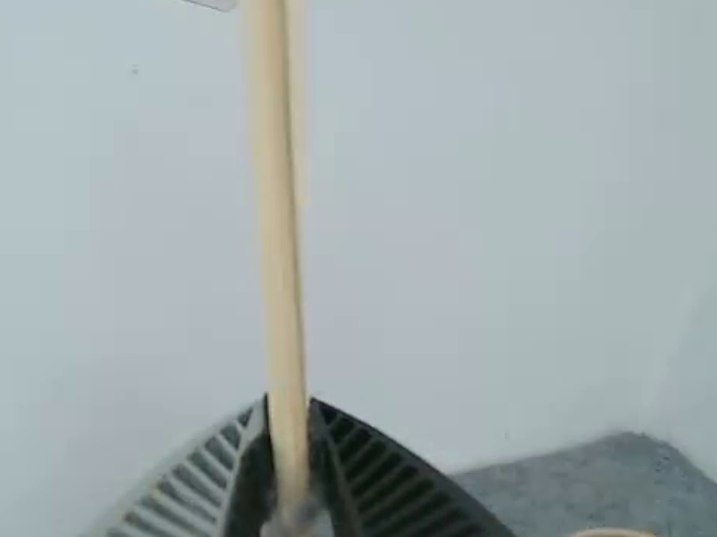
- How far off is the white wall seen at column 535, row 166 from whoever took this picture in centimetres?
- 51.9 centimeters
- Seen from the camera, which is farther off, the point at column 22, row 479 or the point at column 628, row 62?
- the point at column 628, row 62
- camera to the point at column 221, row 108 distance pls
(in centimetres)
- 39.1 centimeters
- How far does the point at column 674, row 181 lie from the point of view of this shot in centimetres?
- 60.2 centimeters
- does the point at column 383, row 411 exceed 40 centimeters in distance from the camera
(yes/no)
- yes
